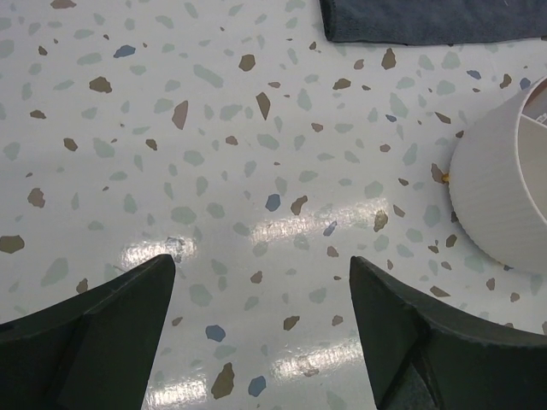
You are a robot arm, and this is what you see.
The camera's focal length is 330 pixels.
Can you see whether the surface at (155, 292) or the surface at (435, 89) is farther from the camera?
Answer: the surface at (435, 89)
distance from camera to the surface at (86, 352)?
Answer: 7.8 centimetres
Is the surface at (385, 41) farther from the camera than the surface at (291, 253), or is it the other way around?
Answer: the surface at (385, 41)
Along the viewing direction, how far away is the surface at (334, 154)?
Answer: 30.0 centimetres
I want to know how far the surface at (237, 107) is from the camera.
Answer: 29.7 centimetres
